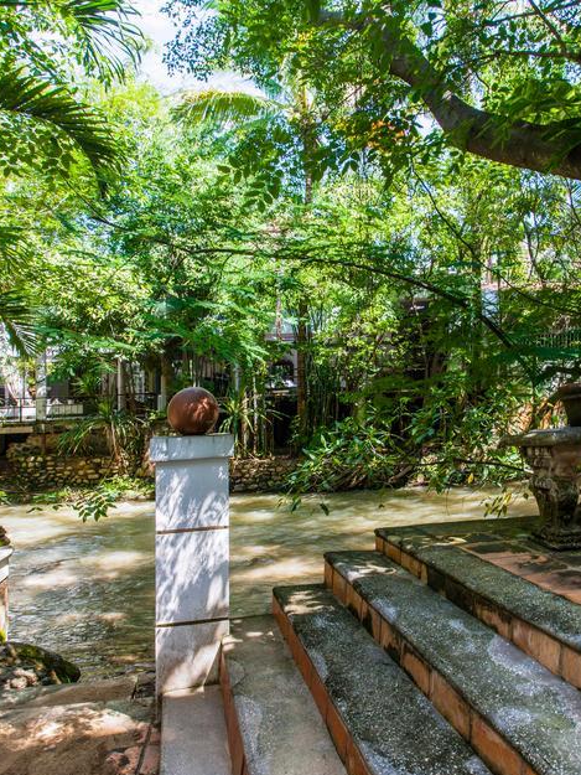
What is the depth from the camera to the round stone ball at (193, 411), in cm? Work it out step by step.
Edge pixels: (167, 411), (219, 411)
True size parallel to the image plane: about 22.2 cm
Size in the image = 219 - 167 = 52 px
Focal length: about 580 px
Depth = focal length * true size / size in the image = 580 * 22.2 / 52 = 247.6 cm
